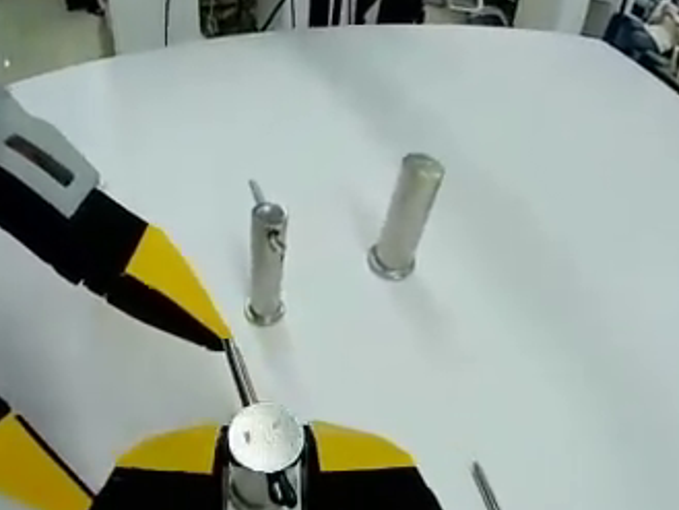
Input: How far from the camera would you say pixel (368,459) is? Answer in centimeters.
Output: Looks like 9.0 centimetres.
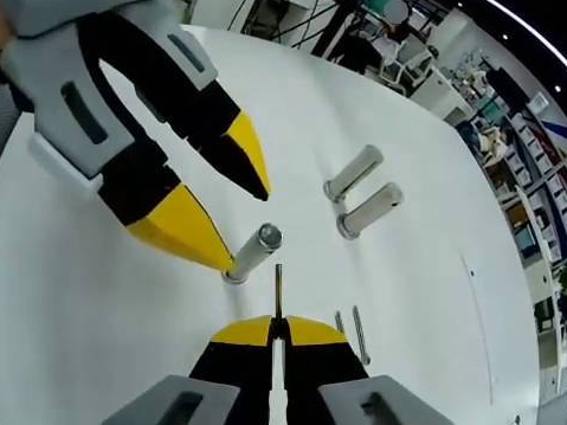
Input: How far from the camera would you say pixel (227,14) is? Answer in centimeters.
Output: Looks like 133.1 centimetres.
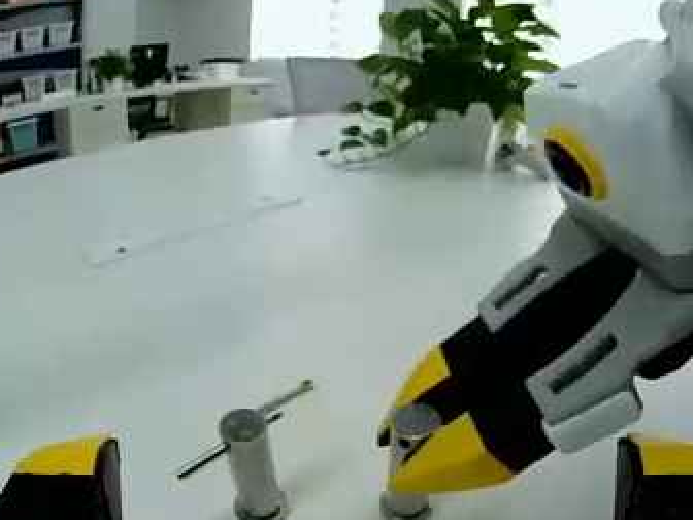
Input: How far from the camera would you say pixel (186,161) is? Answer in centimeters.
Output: Looks like 79.7 centimetres.
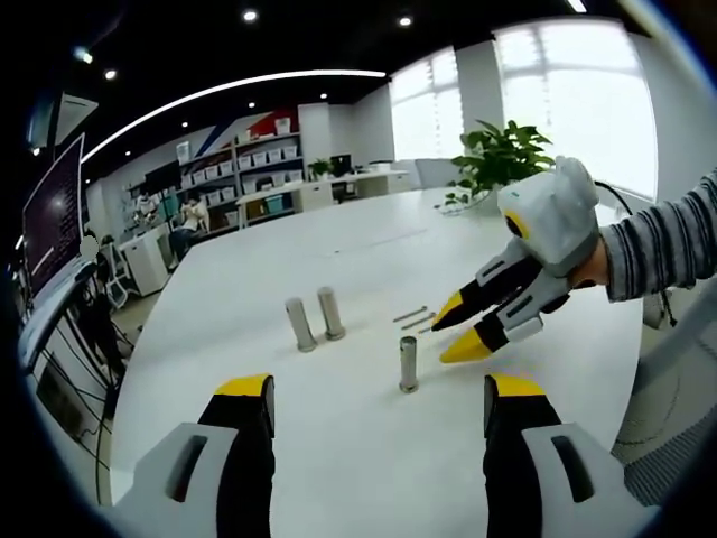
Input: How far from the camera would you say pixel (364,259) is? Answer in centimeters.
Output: Looks like 49.9 centimetres.
